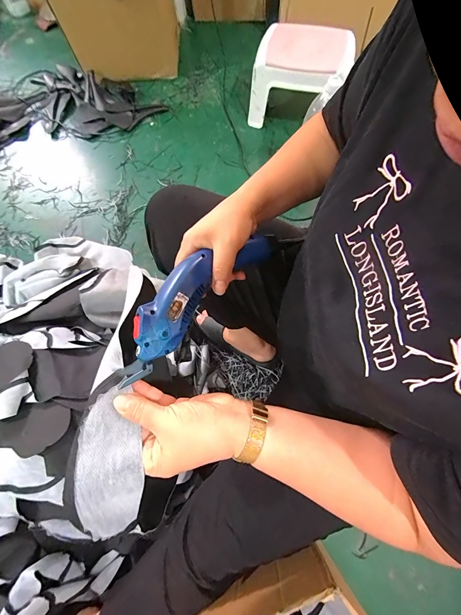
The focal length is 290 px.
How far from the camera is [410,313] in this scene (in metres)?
0.208

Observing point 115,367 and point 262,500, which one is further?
point 262,500

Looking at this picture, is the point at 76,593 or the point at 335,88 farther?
the point at 335,88

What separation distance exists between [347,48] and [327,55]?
5.5 centimetres

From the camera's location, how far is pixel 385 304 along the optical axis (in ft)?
0.745

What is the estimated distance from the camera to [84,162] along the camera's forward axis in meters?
1.049

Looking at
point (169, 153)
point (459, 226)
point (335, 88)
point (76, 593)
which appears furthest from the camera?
point (169, 153)

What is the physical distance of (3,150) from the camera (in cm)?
107.7

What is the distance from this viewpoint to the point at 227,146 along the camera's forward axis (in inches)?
40.66

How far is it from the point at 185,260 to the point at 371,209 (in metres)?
0.189

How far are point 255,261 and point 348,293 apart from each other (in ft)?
0.498

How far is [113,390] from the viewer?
0.277 m

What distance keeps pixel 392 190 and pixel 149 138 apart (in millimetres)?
1081

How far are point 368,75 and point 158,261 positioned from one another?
364mm

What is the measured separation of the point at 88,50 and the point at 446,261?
1.636m

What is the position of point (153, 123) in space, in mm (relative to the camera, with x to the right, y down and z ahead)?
(-287, -689, 1089)

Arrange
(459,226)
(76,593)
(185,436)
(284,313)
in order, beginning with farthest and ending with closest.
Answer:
(76,593), (284,313), (185,436), (459,226)

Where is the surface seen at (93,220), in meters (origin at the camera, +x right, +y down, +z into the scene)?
(-0.454, -0.289, 0.960)

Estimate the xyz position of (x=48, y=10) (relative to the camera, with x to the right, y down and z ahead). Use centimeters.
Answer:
(-81.6, -133.1, 129.9)

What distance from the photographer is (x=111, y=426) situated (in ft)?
0.889

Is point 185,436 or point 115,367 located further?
point 115,367

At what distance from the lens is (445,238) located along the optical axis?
0.631 ft

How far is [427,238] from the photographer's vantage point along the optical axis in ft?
0.668
